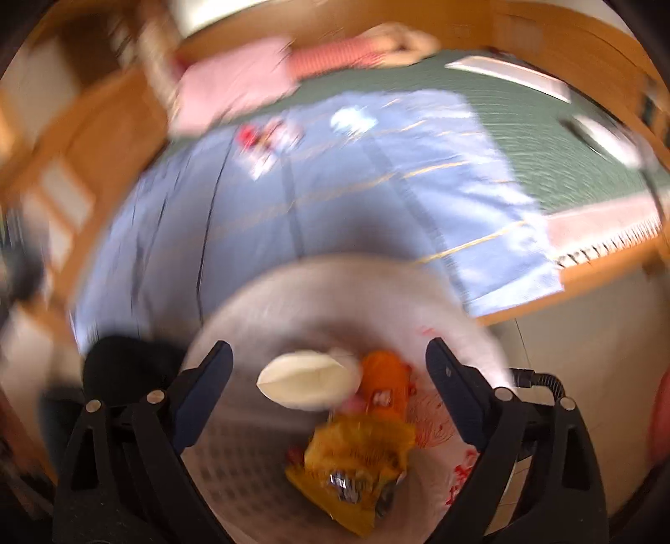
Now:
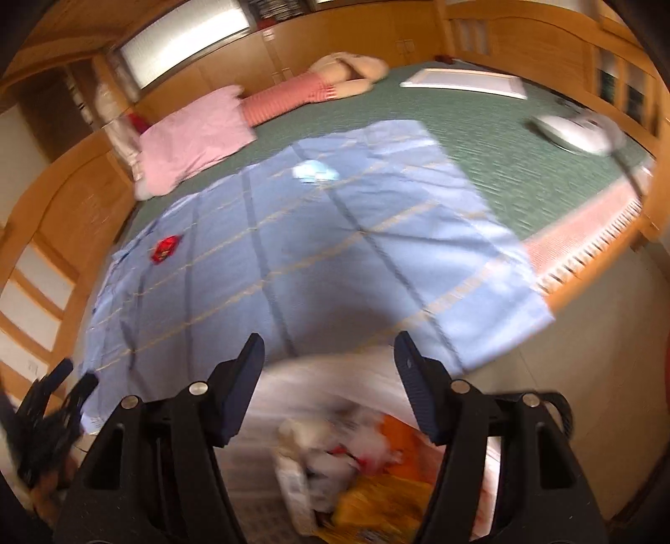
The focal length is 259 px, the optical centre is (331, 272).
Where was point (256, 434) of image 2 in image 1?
[250, 344]
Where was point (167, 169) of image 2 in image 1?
[206, 104]
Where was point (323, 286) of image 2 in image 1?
[345, 214]
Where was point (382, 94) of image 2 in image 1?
[428, 70]
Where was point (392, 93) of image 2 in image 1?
[438, 71]
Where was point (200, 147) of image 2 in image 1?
[242, 90]
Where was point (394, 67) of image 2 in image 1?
[444, 47]
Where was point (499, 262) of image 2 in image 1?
[519, 226]
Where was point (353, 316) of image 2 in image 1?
[370, 245]
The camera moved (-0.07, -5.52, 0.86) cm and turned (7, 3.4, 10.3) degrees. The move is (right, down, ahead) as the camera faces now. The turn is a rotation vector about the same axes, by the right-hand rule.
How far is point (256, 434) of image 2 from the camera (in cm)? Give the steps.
In image 1: (250, 344)
Lens distortion: too large to triangulate
Depth ≈ 23.5 cm
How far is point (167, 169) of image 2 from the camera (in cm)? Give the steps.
In image 1: (206, 104)
Lens distortion: too large to triangulate
Depth ≈ 80.8 cm
